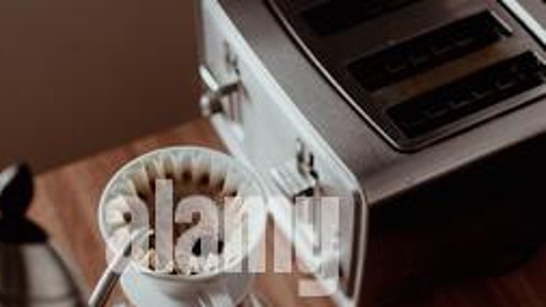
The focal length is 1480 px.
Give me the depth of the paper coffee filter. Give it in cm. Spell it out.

one hundred six centimetres

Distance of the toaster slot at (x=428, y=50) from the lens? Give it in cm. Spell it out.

one hundred twelve centimetres

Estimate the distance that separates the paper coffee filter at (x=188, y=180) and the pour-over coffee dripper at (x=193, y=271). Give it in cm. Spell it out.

seven centimetres

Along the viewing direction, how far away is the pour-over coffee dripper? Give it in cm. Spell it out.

one hundred three centimetres

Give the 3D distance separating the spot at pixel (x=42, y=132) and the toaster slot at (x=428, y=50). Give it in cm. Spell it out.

fifty-seven centimetres

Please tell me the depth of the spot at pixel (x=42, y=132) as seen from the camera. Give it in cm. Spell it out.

one hundred fifty-seven centimetres

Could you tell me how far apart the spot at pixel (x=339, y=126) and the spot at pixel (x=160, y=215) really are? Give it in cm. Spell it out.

fourteen centimetres

